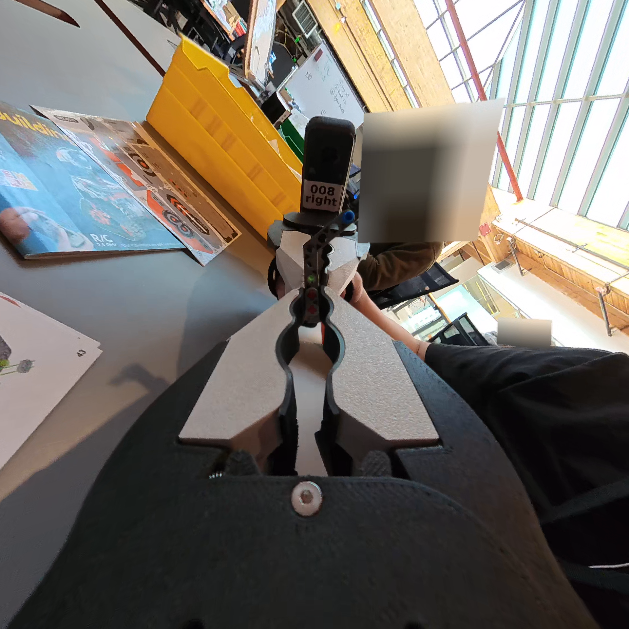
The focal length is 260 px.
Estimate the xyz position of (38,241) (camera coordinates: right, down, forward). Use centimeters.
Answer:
(-15.3, -4.0, 14.6)

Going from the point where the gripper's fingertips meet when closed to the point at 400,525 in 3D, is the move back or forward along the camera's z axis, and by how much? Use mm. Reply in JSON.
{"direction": "back", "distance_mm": 106}

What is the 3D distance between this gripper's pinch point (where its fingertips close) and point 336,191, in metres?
0.158

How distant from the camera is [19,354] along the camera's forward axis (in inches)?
4.63

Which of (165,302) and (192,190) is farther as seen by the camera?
(192,190)

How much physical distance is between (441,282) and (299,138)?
1018 millimetres

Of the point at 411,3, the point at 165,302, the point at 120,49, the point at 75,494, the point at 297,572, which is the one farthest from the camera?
the point at 411,3

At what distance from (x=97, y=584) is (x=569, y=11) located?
726.9cm

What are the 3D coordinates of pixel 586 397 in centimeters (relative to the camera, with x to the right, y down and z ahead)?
(29.6, 9.0, 28.6)

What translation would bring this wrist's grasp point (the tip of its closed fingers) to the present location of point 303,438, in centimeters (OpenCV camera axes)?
(-1.0, 12.6, 8.5)

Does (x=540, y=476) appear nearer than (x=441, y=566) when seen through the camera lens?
No

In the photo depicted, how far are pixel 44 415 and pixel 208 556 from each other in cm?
12.1

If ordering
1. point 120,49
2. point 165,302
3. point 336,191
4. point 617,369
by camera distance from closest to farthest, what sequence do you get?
point 165,302 → point 336,191 → point 617,369 → point 120,49

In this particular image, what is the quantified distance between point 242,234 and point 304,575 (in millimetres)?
385

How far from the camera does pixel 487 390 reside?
35.8 cm

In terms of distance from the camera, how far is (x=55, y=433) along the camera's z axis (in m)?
0.113

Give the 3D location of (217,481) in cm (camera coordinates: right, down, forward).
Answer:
(-2.0, 3.4, 5.3)

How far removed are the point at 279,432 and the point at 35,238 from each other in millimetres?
179

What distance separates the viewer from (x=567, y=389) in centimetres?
29.9

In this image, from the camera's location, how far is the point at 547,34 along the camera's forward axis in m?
4.397

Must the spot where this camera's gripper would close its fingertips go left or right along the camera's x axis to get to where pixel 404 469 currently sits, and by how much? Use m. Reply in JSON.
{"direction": "right", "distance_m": 0.020}

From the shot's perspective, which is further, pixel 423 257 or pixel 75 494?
pixel 423 257

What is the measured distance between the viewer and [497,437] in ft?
1.056

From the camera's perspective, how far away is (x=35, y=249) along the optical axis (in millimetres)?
143

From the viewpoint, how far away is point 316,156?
240 mm

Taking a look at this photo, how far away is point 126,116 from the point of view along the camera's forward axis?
0.307m

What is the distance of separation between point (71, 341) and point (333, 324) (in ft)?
0.450
